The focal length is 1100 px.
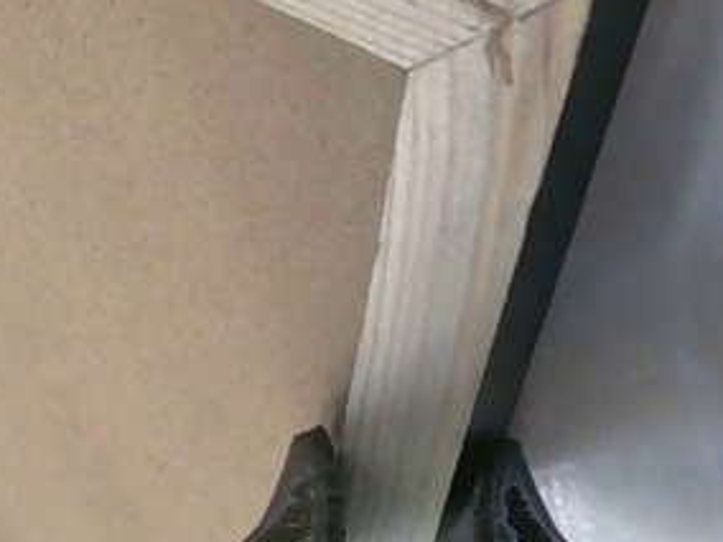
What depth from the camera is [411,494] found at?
0.119m

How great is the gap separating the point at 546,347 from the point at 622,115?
34 millimetres

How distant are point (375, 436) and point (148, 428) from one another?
0.180 ft

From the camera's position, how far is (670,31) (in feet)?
0.349

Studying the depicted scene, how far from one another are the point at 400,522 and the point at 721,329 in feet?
0.138

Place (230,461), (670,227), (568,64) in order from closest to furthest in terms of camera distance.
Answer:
(568,64)
(670,227)
(230,461)

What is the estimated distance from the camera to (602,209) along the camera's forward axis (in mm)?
121

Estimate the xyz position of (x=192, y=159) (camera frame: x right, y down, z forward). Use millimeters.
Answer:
(-21, -14, 139)

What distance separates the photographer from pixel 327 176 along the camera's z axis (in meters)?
0.127

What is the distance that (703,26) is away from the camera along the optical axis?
0.342ft

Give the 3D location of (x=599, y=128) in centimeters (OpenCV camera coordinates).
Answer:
(2.5, -1.5, 11.3)

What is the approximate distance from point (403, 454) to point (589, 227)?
0.115 ft

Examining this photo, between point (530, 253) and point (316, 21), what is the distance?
1.25 inches

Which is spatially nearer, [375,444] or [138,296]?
[375,444]

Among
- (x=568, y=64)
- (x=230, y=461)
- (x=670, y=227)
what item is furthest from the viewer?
(x=230, y=461)

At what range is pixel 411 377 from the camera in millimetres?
127

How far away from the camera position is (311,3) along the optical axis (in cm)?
10.8

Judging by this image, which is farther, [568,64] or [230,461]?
[230,461]

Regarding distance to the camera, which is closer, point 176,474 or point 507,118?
point 507,118

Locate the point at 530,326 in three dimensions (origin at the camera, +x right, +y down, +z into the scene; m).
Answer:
(0.020, 0.007, 0.129)

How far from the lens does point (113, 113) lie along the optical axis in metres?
0.143

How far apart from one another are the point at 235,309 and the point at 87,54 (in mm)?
37

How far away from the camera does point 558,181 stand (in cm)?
11.0
